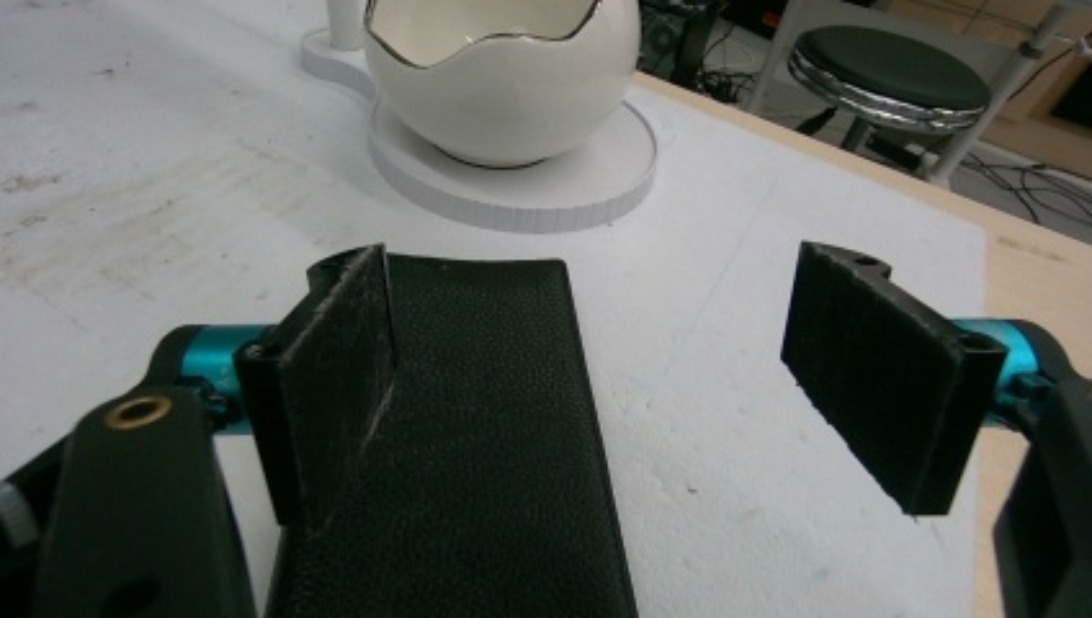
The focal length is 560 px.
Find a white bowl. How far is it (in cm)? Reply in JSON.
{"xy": [503, 73], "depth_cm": 22.6}
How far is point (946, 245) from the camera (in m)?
0.33
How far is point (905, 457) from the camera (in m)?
0.08
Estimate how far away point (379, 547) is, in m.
0.15
